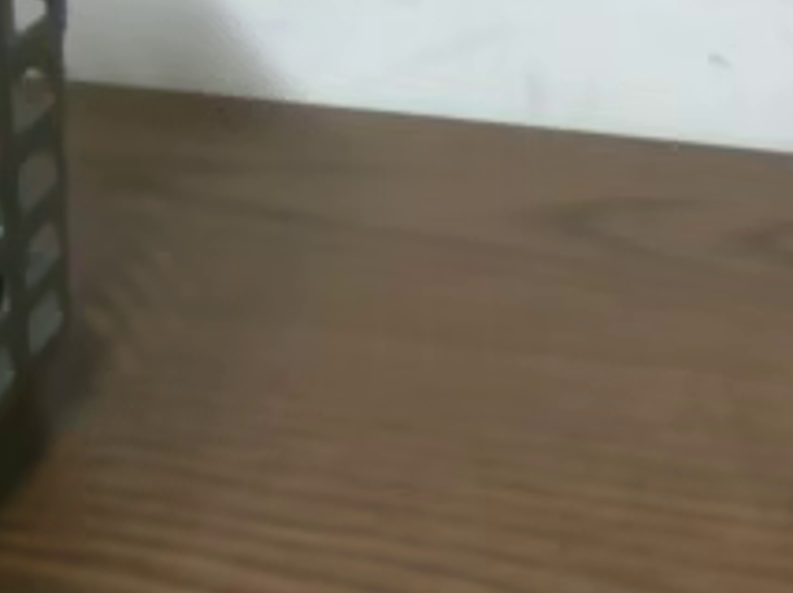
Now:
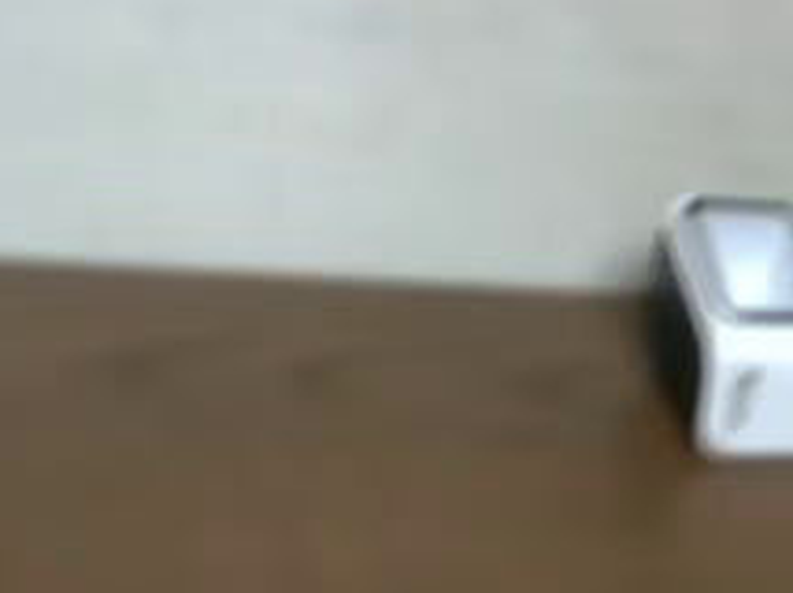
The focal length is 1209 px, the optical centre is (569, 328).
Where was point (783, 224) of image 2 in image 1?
out of view
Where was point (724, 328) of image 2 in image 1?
out of view
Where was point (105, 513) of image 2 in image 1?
[552, 355]
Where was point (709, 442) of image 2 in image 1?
out of view
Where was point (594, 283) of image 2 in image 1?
out of view
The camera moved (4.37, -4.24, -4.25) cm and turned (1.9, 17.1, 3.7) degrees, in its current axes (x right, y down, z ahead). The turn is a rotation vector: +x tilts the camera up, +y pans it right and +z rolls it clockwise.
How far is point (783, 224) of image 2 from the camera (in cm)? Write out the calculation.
In image 1: out of view, so can't triangulate
Depth by eye ≈ 61.3 cm
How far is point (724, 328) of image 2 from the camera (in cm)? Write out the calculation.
In image 1: out of view, so can't triangulate
Depth by eye ≈ 55.7 cm
